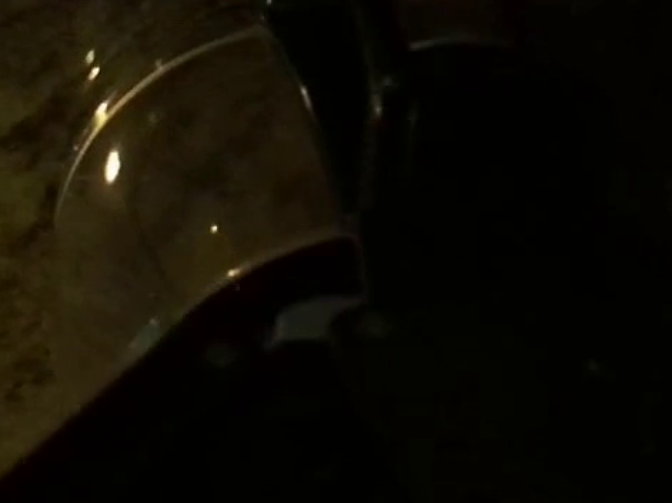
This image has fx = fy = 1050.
If I'm looking through this camera, how far away is pixel (42, 321)? Give it in cm.

About 37.5 cm.

What's the distance to pixel (64, 9) from the camera position? Give it in cm.

About 32.0 cm.

What's the depth to pixel (116, 203)? Give it in cm.

About 35.3 cm.

Work out how far pixel (184, 77) is from the camera's viewpoint. Give it in cm.

About 33.9 cm.

I want to know how far pixel (141, 90) is from the camera. Give it in cm.

About 33.8 cm.

If I'm looking through this camera, how far away is pixel (106, 151)? Give it in cm.

About 34.6 cm.

Please estimate how far pixel (141, 90) lies from pixel (42, 321). Give it in cm.

About 9.5 cm.

What is the distance between the camera and pixel (244, 151)? Give it in cm.

About 35.5 cm.

